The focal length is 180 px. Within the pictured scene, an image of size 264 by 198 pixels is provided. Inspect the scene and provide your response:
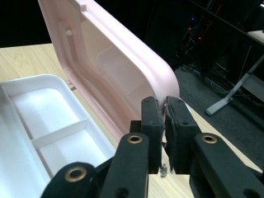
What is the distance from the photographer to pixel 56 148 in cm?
24.2

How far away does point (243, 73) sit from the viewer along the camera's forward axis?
73.35 inches

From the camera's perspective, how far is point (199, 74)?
2089 mm

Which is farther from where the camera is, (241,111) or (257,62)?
(241,111)

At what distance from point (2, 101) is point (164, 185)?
12.40 inches

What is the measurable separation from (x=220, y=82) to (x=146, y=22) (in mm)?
1113

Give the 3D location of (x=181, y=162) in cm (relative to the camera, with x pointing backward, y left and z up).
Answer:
(-7.9, -2.2, -2.9)

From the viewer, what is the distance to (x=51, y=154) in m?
0.24

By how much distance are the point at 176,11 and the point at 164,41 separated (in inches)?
12.02

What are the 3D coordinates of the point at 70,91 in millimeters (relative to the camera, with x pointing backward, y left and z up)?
(-292, 97, 13)

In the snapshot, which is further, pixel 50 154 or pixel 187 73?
pixel 187 73

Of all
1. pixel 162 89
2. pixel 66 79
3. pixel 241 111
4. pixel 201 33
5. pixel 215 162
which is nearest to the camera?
pixel 215 162

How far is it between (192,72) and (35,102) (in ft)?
6.66

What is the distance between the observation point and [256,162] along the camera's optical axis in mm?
1349

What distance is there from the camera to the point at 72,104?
11.37 inches

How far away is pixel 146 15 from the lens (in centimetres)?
175.1

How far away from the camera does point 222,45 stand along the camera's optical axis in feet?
5.60
